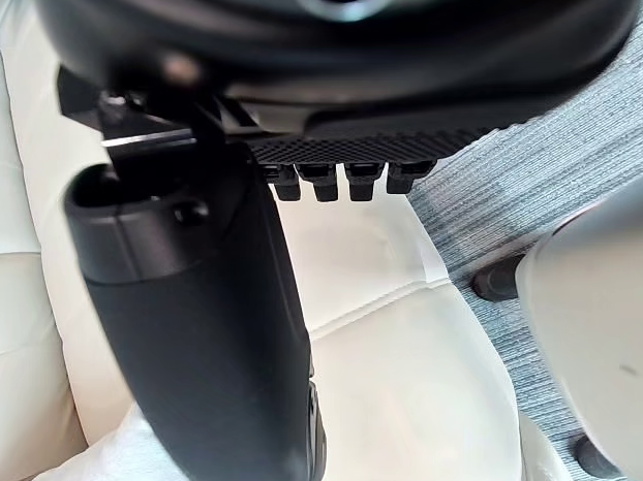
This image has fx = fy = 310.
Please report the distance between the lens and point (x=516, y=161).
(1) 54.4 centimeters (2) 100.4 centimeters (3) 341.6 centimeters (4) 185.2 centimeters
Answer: 1
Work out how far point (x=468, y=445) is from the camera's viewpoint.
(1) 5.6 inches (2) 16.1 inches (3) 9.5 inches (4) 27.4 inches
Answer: 3
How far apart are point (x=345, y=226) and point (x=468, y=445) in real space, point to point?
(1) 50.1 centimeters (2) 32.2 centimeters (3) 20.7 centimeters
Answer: 3
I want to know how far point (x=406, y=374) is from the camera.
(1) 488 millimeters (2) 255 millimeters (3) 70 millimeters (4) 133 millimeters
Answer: 2
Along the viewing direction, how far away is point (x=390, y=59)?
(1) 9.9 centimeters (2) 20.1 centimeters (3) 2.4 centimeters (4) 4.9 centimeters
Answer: 4
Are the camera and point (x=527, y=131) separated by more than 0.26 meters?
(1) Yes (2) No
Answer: 1
